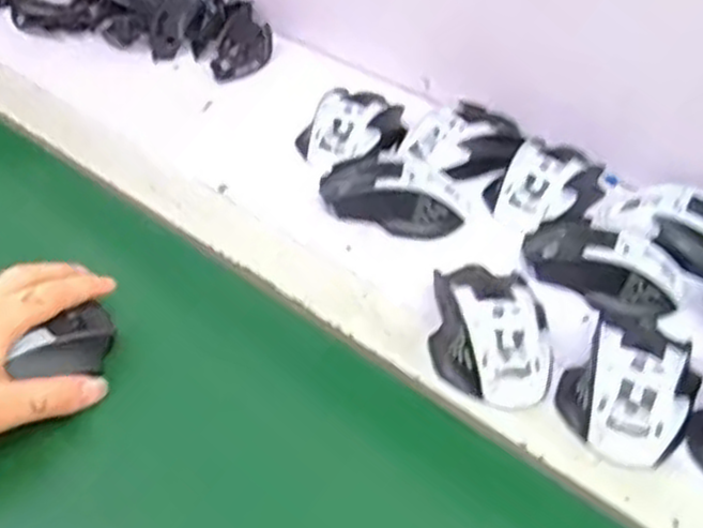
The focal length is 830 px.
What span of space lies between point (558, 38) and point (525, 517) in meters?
0.405

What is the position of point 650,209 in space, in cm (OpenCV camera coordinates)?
(22.4, -4.1, 61.8)

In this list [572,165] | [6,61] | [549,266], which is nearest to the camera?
[549,266]

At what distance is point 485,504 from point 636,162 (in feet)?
1.033

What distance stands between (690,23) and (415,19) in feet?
0.775

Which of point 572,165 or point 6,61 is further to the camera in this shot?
point 6,61

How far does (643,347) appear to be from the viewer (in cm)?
48.5

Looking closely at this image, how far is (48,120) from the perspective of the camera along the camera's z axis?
28.35 inches

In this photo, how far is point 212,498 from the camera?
70.7 cm

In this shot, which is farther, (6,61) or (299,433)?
(6,61)

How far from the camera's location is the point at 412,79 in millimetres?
777

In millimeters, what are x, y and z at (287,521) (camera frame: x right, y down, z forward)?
(-55, 219, 708)

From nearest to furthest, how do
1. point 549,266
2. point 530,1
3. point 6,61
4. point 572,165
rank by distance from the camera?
point 549,266, point 572,165, point 530,1, point 6,61

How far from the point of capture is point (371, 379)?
2.380 ft

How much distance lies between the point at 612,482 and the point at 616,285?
15.5 centimetres

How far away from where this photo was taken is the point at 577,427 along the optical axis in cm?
47.4

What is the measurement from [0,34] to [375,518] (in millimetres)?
595

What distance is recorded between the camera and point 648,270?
0.555 m

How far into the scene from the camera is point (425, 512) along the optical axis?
70.6 centimetres

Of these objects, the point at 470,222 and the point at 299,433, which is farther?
the point at 299,433

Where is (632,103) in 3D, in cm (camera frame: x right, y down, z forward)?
(23.4, -13.4, 68.5)

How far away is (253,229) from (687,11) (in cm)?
37.9

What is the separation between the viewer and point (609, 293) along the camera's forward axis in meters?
0.560
